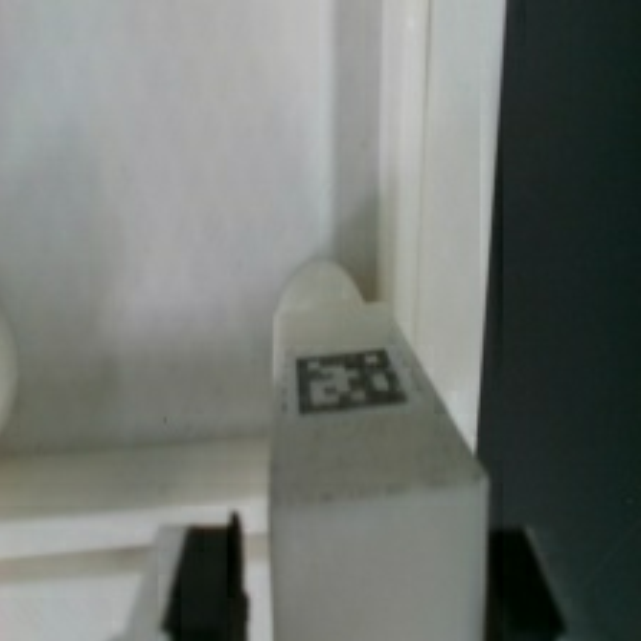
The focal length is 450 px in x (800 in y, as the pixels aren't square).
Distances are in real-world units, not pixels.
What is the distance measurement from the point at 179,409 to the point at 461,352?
3.65 inches

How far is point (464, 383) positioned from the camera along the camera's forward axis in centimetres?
13.6

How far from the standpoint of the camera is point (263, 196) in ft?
0.484

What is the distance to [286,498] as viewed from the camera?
6.6cm

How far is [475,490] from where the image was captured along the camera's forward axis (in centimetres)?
6.7

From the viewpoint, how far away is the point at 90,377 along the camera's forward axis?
5.93 inches

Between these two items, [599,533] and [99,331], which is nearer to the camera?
[99,331]

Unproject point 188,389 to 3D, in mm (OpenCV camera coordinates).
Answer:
(-45, 13, 155)

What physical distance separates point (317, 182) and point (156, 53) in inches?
2.11

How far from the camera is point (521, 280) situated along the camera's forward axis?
0.541 ft

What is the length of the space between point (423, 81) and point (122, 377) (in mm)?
109

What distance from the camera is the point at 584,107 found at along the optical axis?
15.8 centimetres

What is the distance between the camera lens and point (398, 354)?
3.94 inches

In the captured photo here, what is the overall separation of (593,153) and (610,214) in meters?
0.015

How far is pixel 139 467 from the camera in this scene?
0.483 ft

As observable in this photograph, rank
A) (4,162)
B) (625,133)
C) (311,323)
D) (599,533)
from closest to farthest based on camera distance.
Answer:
(311,323) → (4,162) → (625,133) → (599,533)

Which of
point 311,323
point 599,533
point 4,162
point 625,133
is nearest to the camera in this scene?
point 311,323

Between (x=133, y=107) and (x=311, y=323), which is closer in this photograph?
(x=311, y=323)

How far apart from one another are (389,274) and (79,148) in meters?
0.097

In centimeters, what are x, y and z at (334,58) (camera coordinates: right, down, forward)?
(0.5, -4.6, 14.3)

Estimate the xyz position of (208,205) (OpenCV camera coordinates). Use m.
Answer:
(-0.036, -0.021, 0.146)

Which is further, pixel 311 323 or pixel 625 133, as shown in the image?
pixel 625 133

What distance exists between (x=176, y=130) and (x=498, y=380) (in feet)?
0.406
